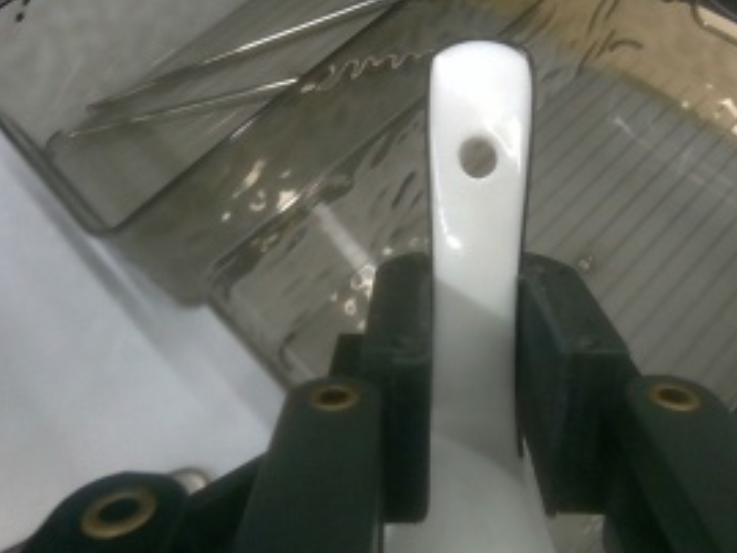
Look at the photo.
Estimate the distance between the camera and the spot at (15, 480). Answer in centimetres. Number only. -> 27.1
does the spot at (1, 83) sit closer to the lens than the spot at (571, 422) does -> Nope.
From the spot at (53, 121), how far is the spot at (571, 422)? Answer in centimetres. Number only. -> 35.6
